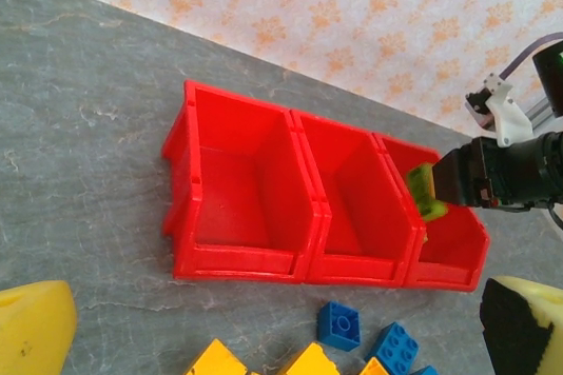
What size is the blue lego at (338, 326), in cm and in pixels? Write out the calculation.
True size ≈ 3.9 cm
Edge pixels: (317, 326), (360, 326)
Apparent size = 360 − 317 = 43 px
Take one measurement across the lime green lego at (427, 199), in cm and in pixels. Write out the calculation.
True size ≈ 6.5 cm
Edge pixels: (416, 168), (435, 219)
Apparent size = √((435 − 416)² + (219 − 168)²) = 54 px
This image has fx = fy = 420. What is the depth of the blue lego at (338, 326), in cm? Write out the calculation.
Distance from the camera = focal length × true size / apparent size = 420 × 3.9 / 43 = 38.1 cm
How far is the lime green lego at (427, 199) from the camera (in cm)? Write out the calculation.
Distance from the camera = focal length × true size / apparent size = 420 × 6.5 / 54 = 50.6 cm
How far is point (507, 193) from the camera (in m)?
0.388
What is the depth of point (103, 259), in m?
0.327
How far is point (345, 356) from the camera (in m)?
0.373
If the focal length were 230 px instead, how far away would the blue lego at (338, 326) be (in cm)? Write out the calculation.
Distance from the camera = focal length × true size / apparent size = 230 × 3.9 / 43 = 20.9 cm
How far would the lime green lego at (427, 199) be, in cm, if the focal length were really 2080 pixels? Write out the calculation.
Distance from the camera = focal length × true size / apparent size = 2080 × 6.5 / 54 = 250.4 cm
